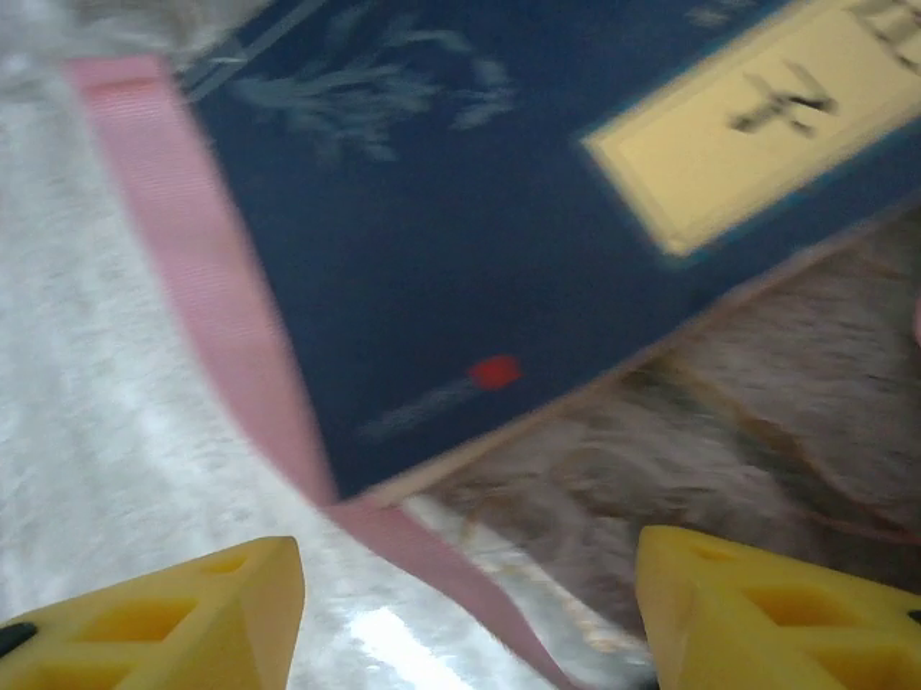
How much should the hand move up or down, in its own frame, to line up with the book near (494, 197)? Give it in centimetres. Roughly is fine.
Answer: Up 5 centimetres
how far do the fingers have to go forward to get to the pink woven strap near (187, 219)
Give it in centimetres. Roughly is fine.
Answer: 9 centimetres
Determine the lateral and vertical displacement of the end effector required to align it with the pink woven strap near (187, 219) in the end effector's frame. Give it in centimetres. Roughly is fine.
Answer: Left 8 centimetres, then up 4 centimetres
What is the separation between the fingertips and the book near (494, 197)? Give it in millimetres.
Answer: 74 millimetres
